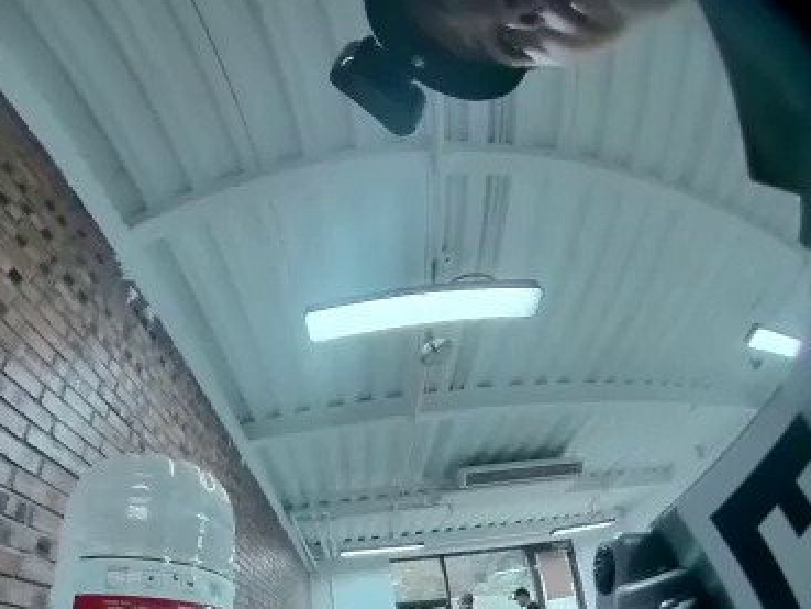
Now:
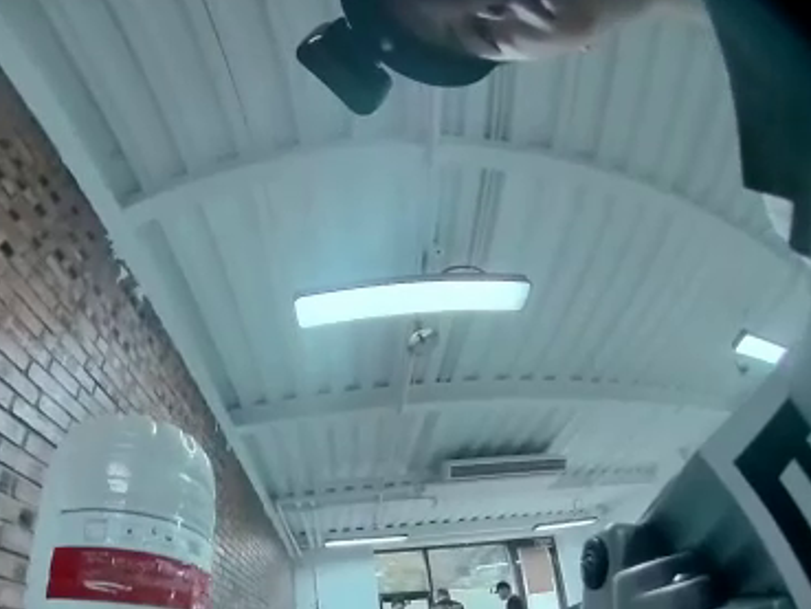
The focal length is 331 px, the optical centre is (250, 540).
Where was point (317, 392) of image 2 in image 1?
[330, 404]
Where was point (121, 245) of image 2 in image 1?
[130, 265]
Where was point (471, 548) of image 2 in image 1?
[488, 554]
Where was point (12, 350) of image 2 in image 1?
[24, 379]
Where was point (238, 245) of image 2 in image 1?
[246, 260]
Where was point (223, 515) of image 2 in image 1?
[239, 533]
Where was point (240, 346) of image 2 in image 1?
[251, 361]
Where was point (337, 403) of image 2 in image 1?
[350, 414]
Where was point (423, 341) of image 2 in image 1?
[435, 351]
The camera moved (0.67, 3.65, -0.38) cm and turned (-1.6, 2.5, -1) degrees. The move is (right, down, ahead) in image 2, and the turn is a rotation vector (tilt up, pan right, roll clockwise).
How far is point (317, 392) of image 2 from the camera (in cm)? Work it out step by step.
Match in image 1: (330, 404)
Lens distortion: too large to triangulate
Depth by eye ≈ 241.3 cm
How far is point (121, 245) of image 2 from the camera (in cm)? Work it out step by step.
Match in image 1: (130, 265)
Lens distortion: too large to triangulate
Depth by eye ≈ 100.5 cm
